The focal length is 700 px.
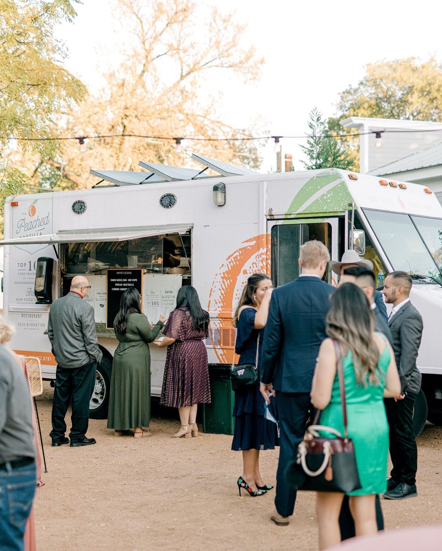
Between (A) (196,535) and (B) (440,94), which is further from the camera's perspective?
(B) (440,94)

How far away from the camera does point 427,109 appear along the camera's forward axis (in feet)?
127

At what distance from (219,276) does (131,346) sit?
4.28 feet

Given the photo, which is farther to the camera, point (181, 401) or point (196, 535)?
point (181, 401)

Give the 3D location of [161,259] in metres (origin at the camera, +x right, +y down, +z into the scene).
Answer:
(-0.75, -0.20, 8.81)

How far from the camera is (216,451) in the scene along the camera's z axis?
24.5 feet

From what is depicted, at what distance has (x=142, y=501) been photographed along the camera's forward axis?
572cm

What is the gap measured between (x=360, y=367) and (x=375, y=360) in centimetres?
8

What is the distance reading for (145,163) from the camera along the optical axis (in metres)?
9.70

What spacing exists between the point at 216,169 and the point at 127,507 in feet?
14.8

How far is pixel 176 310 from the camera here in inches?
316

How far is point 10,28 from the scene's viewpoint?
13.9 meters

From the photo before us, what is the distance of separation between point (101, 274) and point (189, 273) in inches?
53.2

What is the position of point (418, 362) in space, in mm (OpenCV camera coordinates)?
(2012, 884, 7133)

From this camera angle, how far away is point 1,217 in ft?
64.6

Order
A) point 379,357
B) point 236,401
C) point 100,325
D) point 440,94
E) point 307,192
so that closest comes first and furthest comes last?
point 379,357
point 236,401
point 307,192
point 100,325
point 440,94

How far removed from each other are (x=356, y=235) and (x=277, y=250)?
0.98 meters

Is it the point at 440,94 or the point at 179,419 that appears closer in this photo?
the point at 179,419

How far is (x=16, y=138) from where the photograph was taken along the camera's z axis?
1440 cm

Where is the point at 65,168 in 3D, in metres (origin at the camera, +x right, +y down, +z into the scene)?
(-5.82, -4.03, 26.28)

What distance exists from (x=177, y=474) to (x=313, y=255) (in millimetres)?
2914

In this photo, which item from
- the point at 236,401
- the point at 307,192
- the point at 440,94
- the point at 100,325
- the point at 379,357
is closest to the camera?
the point at 379,357

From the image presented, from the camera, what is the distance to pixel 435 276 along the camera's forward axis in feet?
24.9
